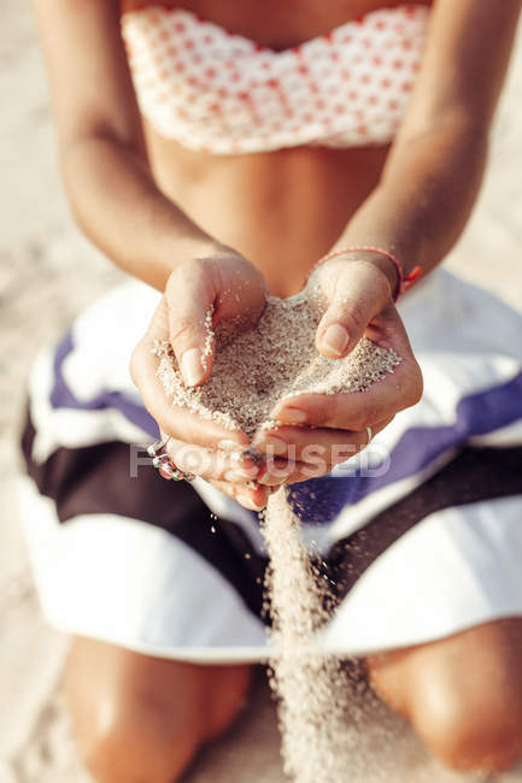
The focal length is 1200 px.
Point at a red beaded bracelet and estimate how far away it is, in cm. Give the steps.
Location: (397, 264)
Endpoints: (327, 253), (418, 276)
Size in pixels = √((418 - 327)² + (276 - 253)²) = 94 px
Real size ≈ 6.0 cm
Depth = focal length × real size / size in pixels = 1200 × 6.0 / 94 = 76.6 cm
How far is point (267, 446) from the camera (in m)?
0.638
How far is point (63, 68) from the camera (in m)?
0.874
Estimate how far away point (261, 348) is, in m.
0.727
